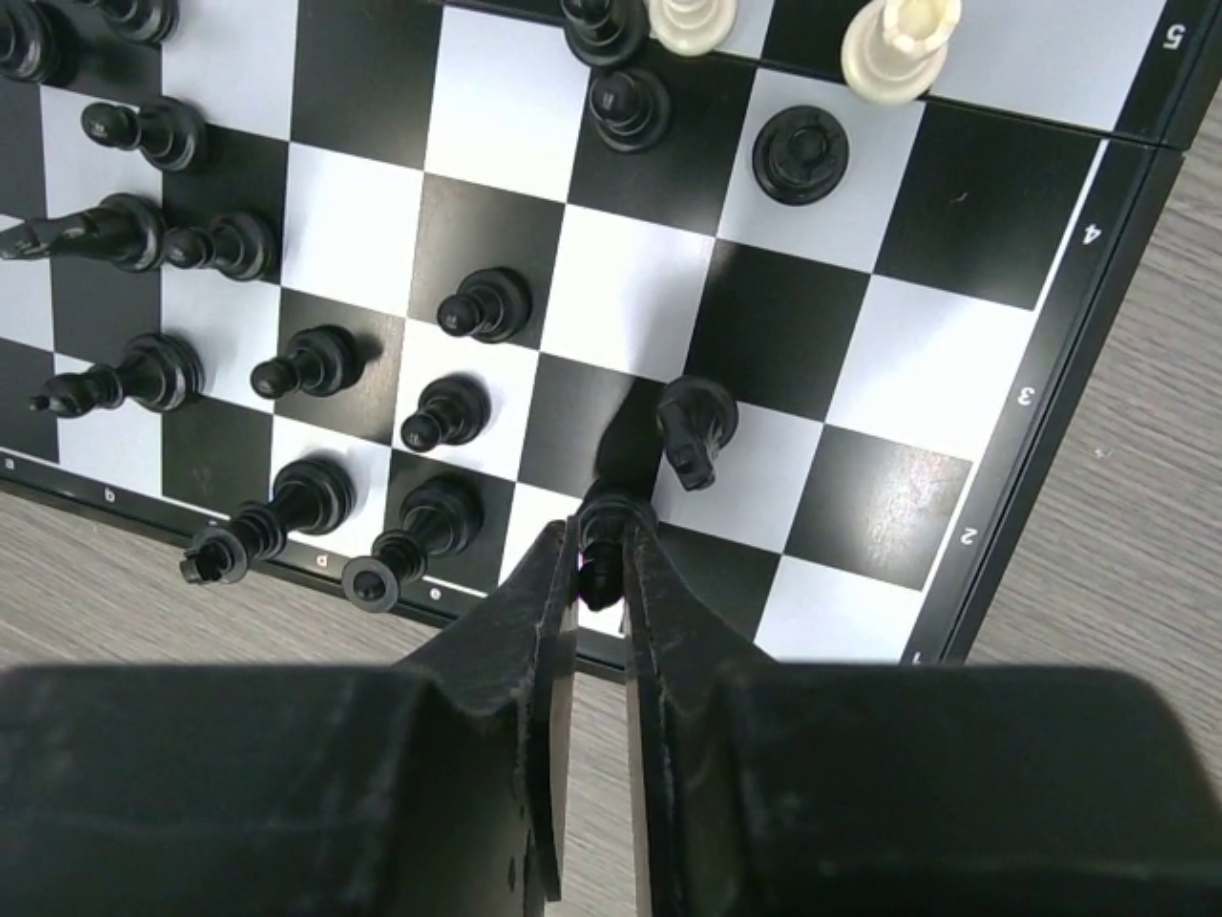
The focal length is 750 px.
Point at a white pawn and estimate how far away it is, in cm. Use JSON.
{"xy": [690, 39], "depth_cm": 13.4}
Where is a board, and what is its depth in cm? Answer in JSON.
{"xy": [902, 333], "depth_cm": 14.8}
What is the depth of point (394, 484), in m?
0.181
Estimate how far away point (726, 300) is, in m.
0.153
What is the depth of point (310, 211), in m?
0.164
